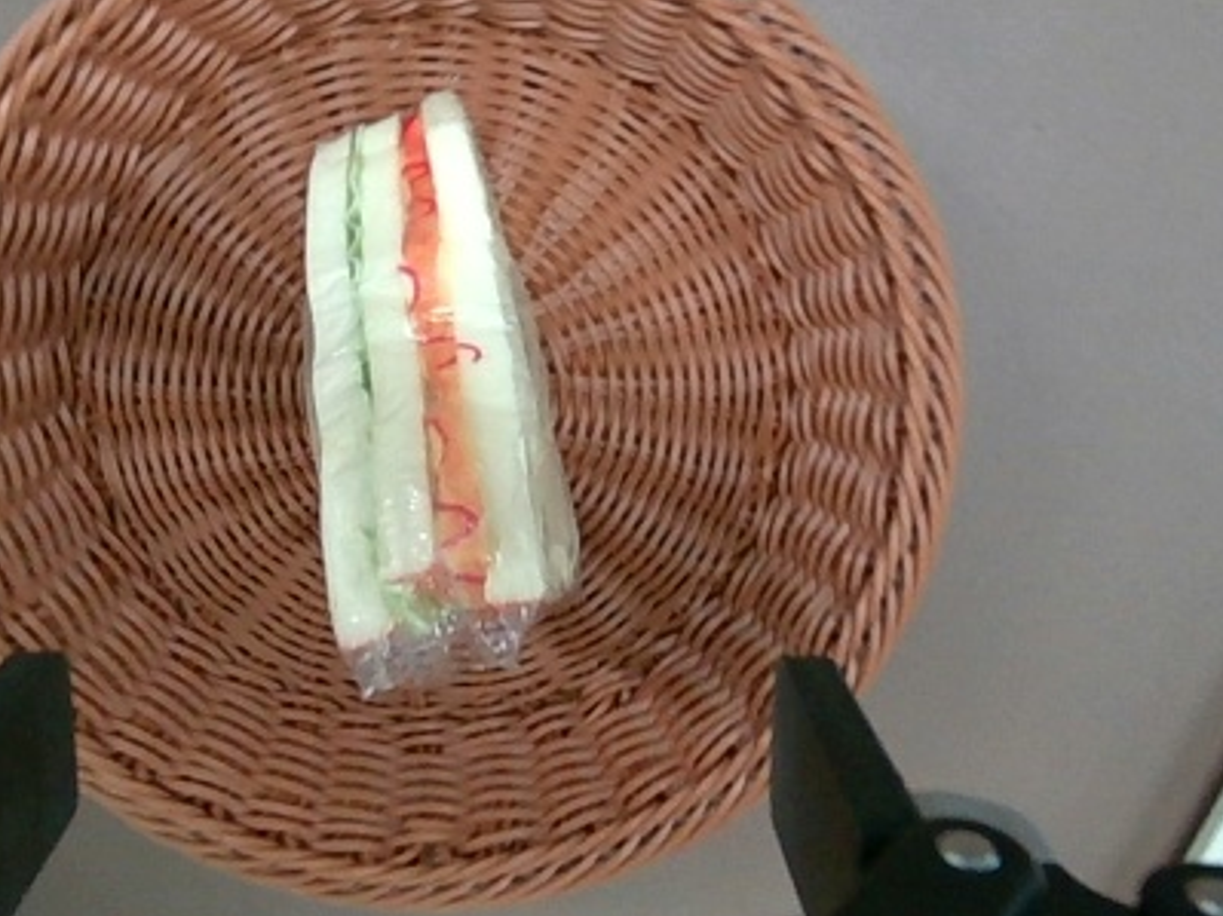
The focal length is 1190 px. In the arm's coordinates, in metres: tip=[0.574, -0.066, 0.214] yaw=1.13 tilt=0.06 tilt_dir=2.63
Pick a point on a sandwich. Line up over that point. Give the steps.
Sandwich: at (427, 399)
Where the gripper would land: (460, 485)
Offset right in the image ≈ -0.008 m
Offset up in the image ≈ 0.017 m
Image right, in the arm's axes = (cos(yaw), sin(yaw)) = (cos(1.13), sin(1.13)) = (0.427, 0.904)
Image up, in the arm's axes = (-sin(yaw), cos(yaw)) = (-0.904, 0.427)
Move = offset right × image right + offset up × image up = -0.008 × (0.427, 0.904) + 0.017 × (-0.904, 0.427) = (-0.019, 0.000) m
Target = tip + move = (0.574, -0.066) + (-0.019, 0.000) = (0.555, -0.066) m
Distance to move = √((-0.019)² + 0.000²) = 0.019 m
Lined up before the move (within 0.02 m)? 0.019 < 0.02, so yes
